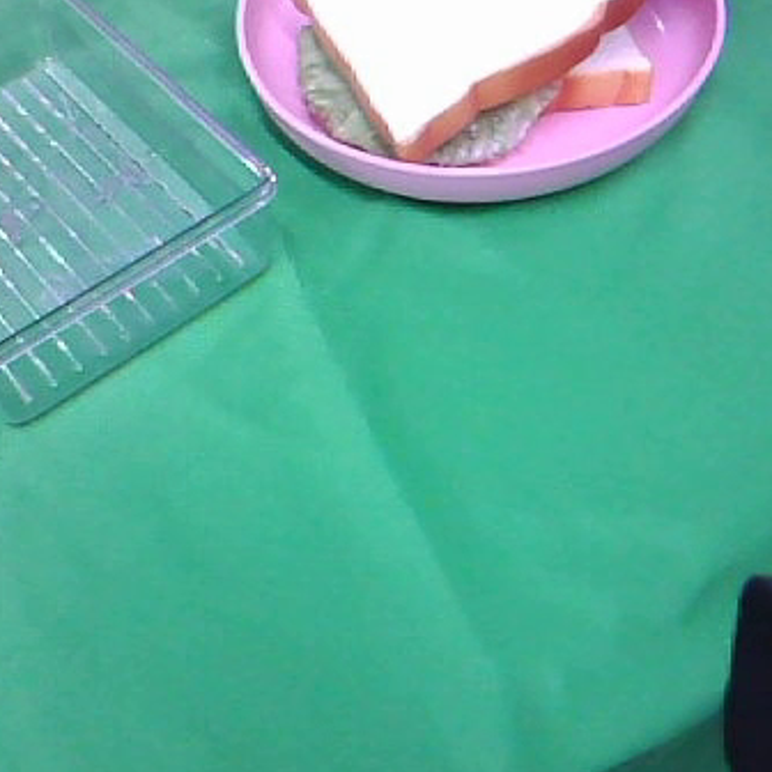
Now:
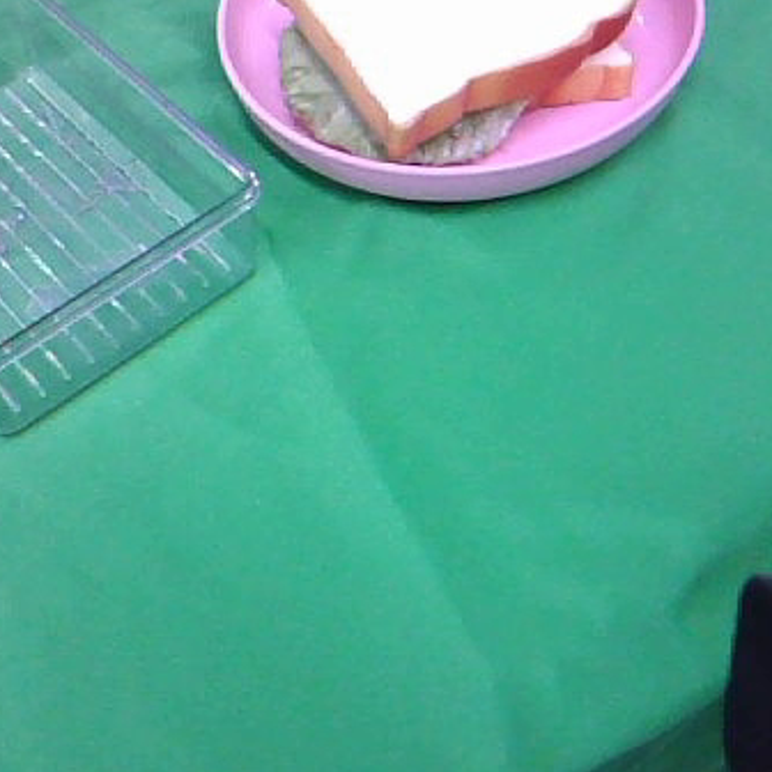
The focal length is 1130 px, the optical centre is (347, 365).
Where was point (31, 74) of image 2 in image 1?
[49, 65]
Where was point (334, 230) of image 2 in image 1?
[349, 228]
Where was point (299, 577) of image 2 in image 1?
[307, 575]
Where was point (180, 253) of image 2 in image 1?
[194, 248]
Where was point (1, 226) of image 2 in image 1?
[16, 215]
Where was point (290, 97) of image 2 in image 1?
[308, 94]
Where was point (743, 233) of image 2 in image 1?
[759, 241]
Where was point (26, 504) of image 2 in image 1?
[35, 494]
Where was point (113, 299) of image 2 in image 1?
[127, 292]
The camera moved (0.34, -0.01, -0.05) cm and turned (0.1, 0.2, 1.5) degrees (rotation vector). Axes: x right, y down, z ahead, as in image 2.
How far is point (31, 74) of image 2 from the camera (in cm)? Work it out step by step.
In image 1: (49, 65)
Lens distortion: small
Corrected for the turn = (49, 65) rotated by (-0.1, -0.2, -1.5) degrees = (37, 75)
Parallax in x = 37 - 31 = 6 px, too small to triangulate
Depth ~ 53.0 cm
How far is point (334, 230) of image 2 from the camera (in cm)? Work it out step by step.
In image 1: (349, 228)
Lens distortion: small
Corrected for the turn = (349, 228) rotated by (-0.1, -0.2, -1.5) degrees = (341, 230)
Parallax in x = 341 - 334 = 7 px, too small to triangulate
Depth ~ 46.4 cm
